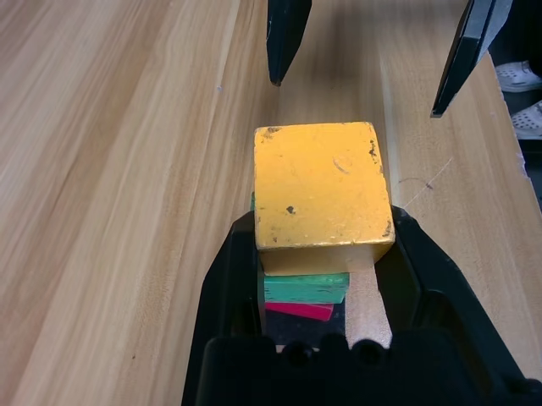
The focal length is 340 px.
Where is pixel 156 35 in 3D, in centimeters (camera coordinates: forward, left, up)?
(32.5, 11.5, 16.7)

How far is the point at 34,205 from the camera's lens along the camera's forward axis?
24.8cm

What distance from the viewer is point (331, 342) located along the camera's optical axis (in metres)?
0.061

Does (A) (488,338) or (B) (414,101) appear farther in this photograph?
(B) (414,101)

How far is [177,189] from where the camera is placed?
243 millimetres

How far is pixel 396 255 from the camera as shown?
9.2 cm

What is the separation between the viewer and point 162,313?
202 mm

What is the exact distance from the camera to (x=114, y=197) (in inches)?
9.63

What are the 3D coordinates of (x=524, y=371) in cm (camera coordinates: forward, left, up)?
(17.0, -12.8, -8.5)

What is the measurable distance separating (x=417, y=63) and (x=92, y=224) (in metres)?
0.284

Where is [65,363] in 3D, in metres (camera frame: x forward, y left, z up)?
(0.193, 0.121, -0.093)

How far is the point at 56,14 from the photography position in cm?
35.8

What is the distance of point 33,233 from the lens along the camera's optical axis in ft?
0.775

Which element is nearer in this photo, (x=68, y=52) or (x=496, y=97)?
(x=496, y=97)

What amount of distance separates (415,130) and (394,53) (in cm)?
8.3

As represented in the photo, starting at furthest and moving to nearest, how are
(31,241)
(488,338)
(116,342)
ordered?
1. (31,241)
2. (116,342)
3. (488,338)

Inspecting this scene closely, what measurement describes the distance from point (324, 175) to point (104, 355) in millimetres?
177

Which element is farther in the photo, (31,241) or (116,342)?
(31,241)

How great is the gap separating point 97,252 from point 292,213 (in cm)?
18.3

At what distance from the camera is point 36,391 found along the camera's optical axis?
187 mm

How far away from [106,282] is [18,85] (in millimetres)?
233

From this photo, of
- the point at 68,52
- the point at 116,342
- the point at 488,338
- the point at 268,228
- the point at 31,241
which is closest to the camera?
the point at 488,338

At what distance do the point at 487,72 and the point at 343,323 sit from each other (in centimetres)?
22.8
